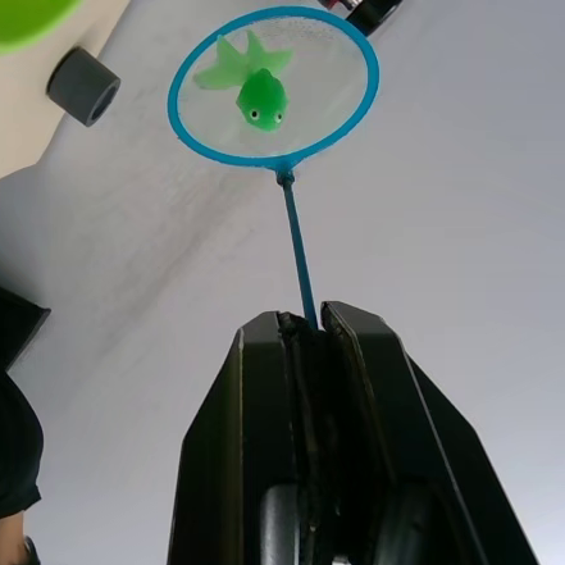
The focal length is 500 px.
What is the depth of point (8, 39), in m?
0.190
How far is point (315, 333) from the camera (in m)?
0.086
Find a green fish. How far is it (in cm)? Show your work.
Location: (259, 94)
Edge pixels: (217, 53), (286, 97)
Size in the image = √((286 − 217)² + (97 − 53)²) = 82 px
Physical size ≈ 3.0 cm
Depth = focal length × physical size / size in the image = 500 × 3.0 / 82 = 18.3 cm
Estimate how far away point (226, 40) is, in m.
0.180
